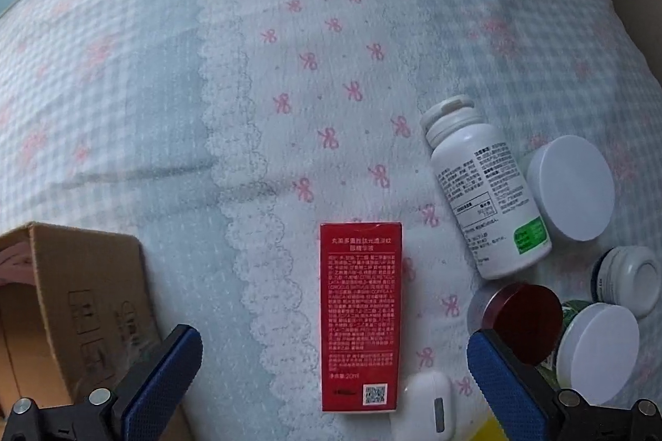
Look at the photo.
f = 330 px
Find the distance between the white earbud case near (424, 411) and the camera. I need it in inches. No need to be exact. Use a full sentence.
From the viewpoint of this photo, the white earbud case near (424, 411) is 7 in away.
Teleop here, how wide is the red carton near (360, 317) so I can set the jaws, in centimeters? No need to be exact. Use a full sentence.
Measured across, the red carton near (360, 317) comes to 4 cm.
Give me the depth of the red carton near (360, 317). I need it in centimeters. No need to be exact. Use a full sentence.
The red carton near (360, 317) sits 15 cm from the camera.
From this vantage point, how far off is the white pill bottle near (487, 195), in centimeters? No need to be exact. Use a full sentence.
Along the camera's viewing axis, the white pill bottle near (487, 195) is 16 cm out.
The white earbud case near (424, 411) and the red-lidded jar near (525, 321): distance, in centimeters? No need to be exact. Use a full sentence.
The 3D distance between the white earbud case near (424, 411) and the red-lidded jar near (525, 321) comes to 8 cm.
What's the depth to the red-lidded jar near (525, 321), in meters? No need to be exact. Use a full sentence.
The distance from the camera to the red-lidded jar near (525, 321) is 0.16 m.
